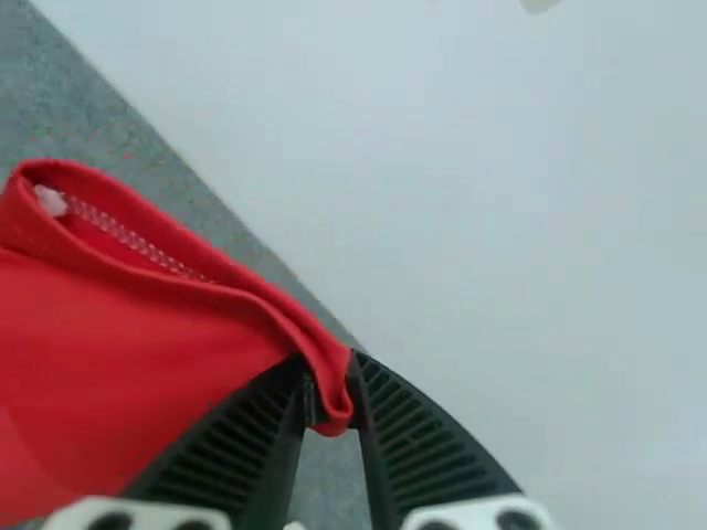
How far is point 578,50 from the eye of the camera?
0.367 metres

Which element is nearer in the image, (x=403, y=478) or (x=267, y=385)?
(x=403, y=478)

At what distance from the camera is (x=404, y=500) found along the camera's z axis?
82mm

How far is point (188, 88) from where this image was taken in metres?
0.469

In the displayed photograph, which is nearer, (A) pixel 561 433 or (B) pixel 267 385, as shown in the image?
(B) pixel 267 385

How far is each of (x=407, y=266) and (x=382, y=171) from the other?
0.330 ft

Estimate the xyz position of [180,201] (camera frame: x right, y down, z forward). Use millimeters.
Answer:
(-163, -57, 486)

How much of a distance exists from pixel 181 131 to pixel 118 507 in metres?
0.473

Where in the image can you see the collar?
(101, 221)

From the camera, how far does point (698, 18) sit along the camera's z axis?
33.6cm

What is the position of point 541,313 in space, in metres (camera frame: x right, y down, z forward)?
(0.184, 0.050, 0.482)

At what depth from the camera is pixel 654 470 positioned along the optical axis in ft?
1.783

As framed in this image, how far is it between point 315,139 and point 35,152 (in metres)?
0.227

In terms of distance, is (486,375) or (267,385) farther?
(486,375)

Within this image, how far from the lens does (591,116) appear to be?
38.6 cm

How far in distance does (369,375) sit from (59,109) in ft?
1.425

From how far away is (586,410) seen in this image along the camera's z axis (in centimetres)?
52.5

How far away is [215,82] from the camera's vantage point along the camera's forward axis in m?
0.458
